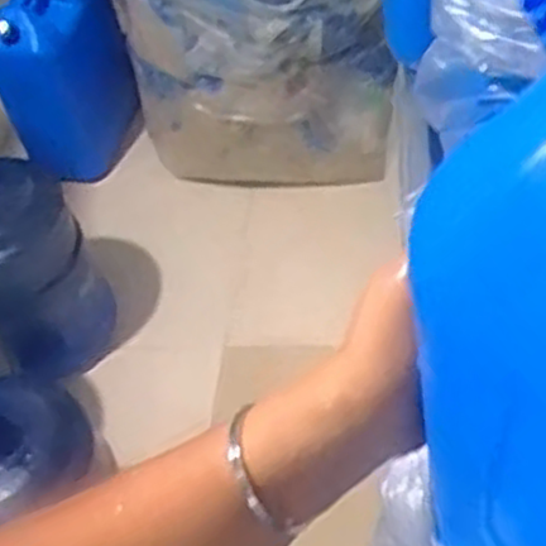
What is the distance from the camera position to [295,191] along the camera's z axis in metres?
2.027

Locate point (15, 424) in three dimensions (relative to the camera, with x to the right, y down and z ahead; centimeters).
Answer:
(-33.7, 19.8, 128.8)

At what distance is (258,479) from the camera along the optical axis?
36.2 centimetres

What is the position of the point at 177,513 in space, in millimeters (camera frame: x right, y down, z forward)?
(-37, 95, 379)

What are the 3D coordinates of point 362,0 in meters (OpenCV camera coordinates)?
(0.159, -0.489, 1.625)

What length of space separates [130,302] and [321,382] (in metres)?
1.511

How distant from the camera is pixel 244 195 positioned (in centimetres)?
207.9

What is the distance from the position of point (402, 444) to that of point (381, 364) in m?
0.047

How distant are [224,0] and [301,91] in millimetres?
228

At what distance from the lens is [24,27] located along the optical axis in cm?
185.4

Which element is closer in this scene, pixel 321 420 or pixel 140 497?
pixel 321 420

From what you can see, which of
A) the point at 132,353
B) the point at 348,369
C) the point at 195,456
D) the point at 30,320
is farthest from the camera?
the point at 132,353

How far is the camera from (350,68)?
170.3 centimetres

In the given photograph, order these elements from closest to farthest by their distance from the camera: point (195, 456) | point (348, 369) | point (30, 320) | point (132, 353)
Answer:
point (348, 369)
point (195, 456)
point (30, 320)
point (132, 353)

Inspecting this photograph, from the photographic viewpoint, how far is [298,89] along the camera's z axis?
1745 millimetres

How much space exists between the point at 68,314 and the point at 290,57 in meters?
0.611

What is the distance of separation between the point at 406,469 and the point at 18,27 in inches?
63.75

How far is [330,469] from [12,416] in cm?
99.9

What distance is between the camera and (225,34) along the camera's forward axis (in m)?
1.704

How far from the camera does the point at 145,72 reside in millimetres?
1804

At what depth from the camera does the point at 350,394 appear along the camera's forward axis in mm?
346

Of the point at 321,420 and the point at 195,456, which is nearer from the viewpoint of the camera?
the point at 321,420

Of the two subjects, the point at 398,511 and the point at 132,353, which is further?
the point at 132,353
